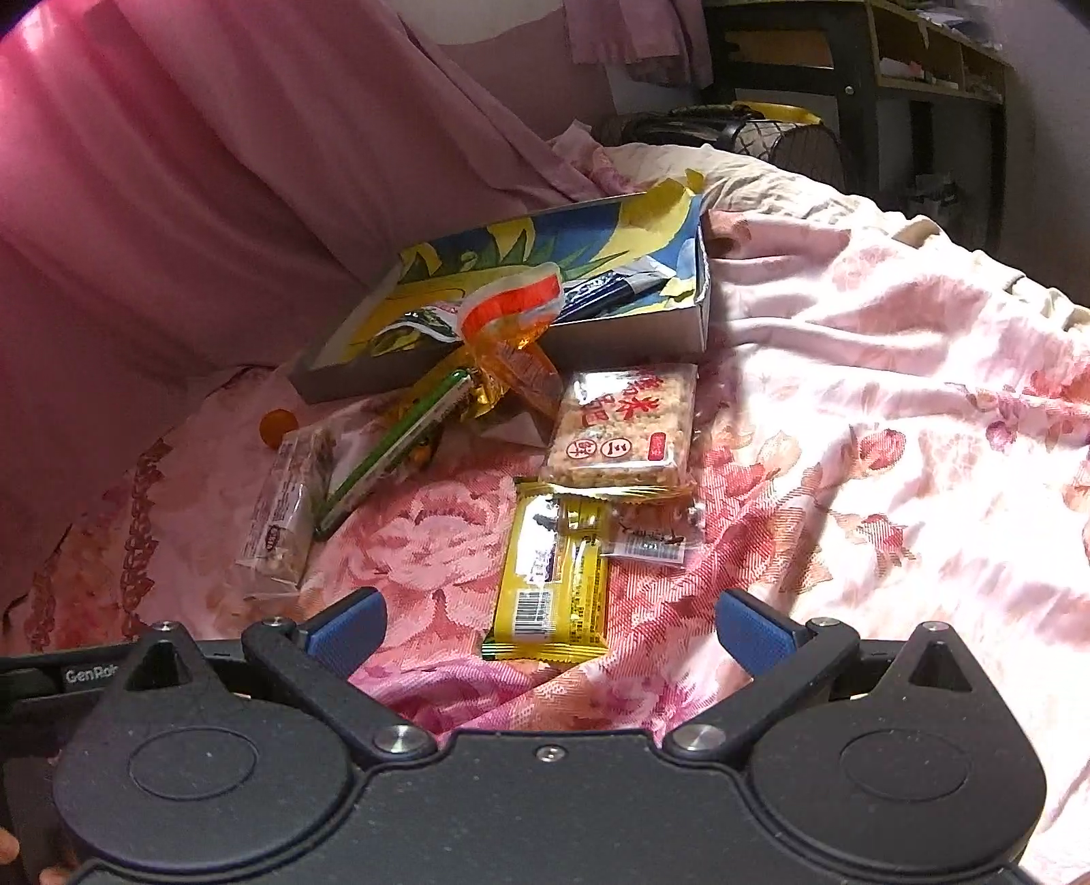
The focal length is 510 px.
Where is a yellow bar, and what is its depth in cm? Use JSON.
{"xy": [556, 579], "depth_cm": 24.5}
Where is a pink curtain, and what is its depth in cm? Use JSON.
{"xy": [205, 171], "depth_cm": 43.7}
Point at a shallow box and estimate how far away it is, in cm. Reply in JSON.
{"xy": [614, 334], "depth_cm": 31.6}
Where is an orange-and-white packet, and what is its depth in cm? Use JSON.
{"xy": [511, 307], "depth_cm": 28.0}
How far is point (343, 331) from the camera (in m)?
0.487
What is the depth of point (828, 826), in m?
0.037
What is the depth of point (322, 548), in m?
0.300
